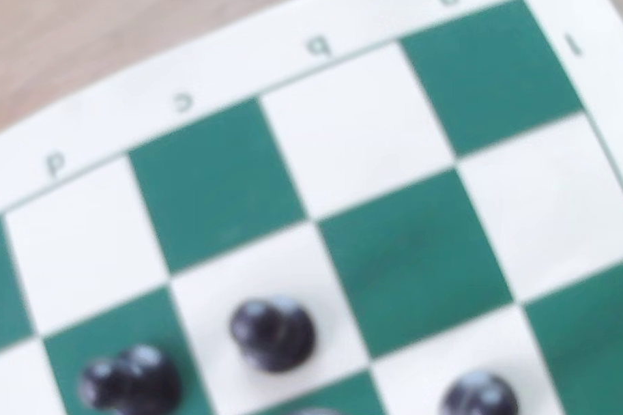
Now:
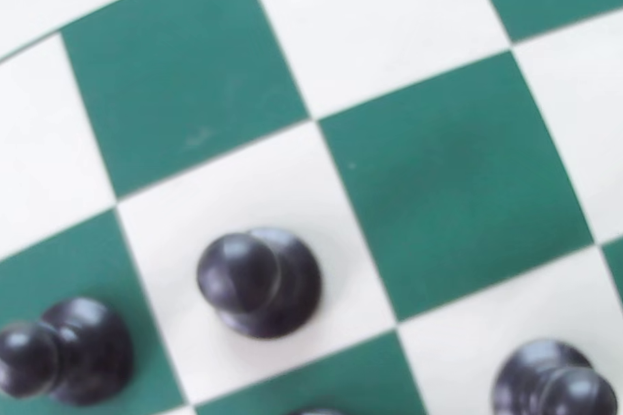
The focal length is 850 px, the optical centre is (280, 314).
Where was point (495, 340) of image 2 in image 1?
[442, 373]
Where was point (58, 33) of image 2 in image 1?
[126, 155]
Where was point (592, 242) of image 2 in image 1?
[513, 301]
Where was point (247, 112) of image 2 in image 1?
[264, 214]
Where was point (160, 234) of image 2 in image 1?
[200, 301]
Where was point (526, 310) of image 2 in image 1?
[464, 351]
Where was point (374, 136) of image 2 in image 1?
[355, 231]
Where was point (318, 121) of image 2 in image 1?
[315, 222]
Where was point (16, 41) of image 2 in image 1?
[93, 159]
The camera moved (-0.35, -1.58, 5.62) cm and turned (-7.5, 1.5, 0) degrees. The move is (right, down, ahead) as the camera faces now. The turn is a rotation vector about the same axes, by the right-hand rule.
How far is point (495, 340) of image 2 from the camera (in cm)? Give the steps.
Match in image 1: (442, 373)
Lens distortion: too large to triangulate
Depth by eye ≈ 13.6 cm
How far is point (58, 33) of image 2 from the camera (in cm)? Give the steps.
Match in image 1: (126, 155)
Lens distortion: too large to triangulate
Depth by eye ≈ 14.8 cm
